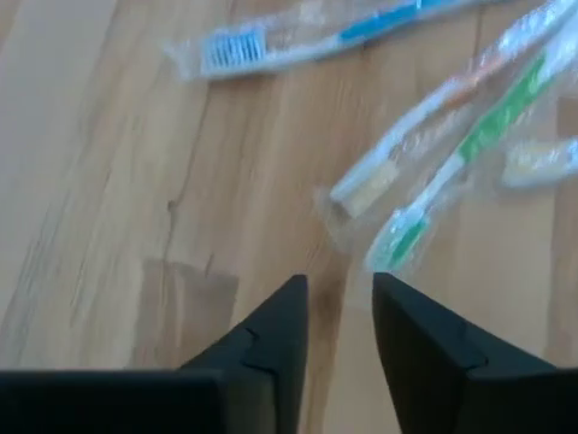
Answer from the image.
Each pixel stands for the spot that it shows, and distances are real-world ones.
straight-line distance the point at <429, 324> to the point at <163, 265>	12.0 centimeters
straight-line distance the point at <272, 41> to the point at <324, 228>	9.2 centimeters
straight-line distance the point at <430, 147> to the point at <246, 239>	9.3 centimeters
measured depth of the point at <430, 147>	17.6 centimeters
